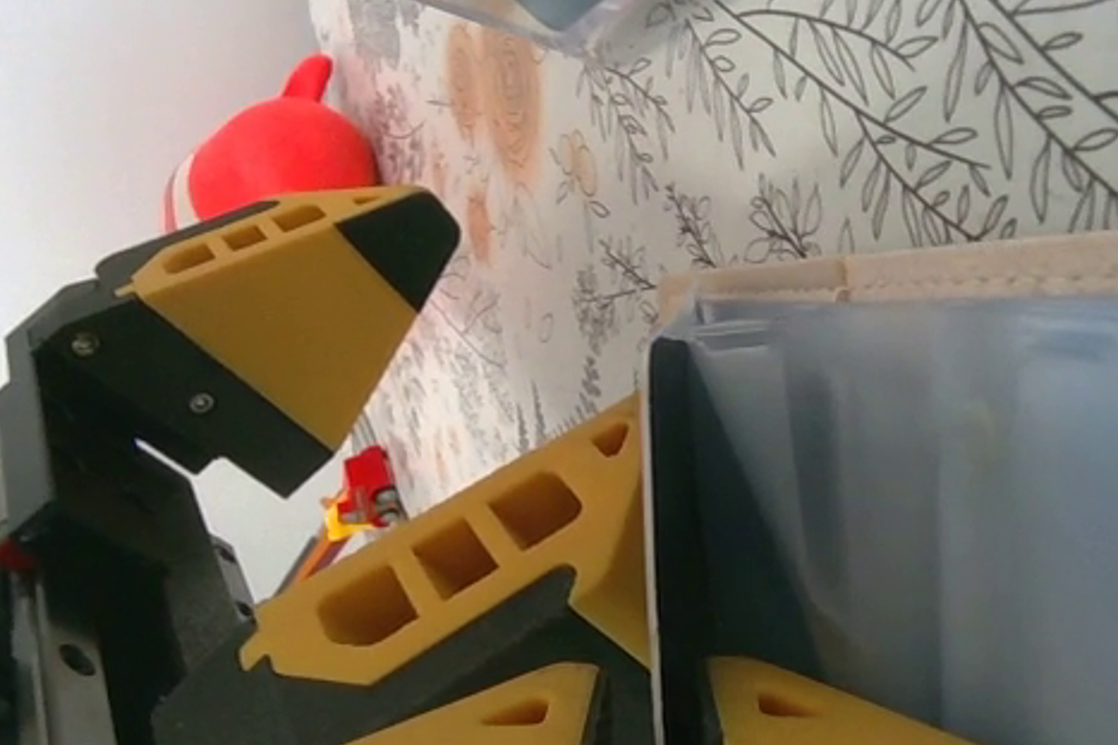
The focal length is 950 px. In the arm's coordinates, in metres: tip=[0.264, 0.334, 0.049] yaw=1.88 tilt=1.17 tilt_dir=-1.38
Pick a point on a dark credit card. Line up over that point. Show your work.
Dark credit card: pixel (676, 509)
Going straight down, the gripper lands at: (846, 648)
Offset right in the image ≈ -0.021 m
Offset up in the image ≈ 0.009 m
Image right, in the arm's axes = (cos(yaw), sin(yaw)) = (cos(1.88), sin(1.88)) = (-0.304, 0.953)
Image up, in the arm's axes = (-sin(yaw), cos(yaw)) = (-0.953, -0.304)
Move = offset right × image right + offset up × image up = -0.021 × (-0.304, 0.953) + 0.009 × (-0.953, -0.304) = (-0.002, -0.023) m
Target = tip + move = (0.264, 0.334) + (-0.002, -0.023) = (0.262, 0.311) m
Length of the move = √((-0.002)² + (-0.023)²) = 0.023 m
Lined up already (within 0.02 m)? 0.023 ≥ 0.02, so no
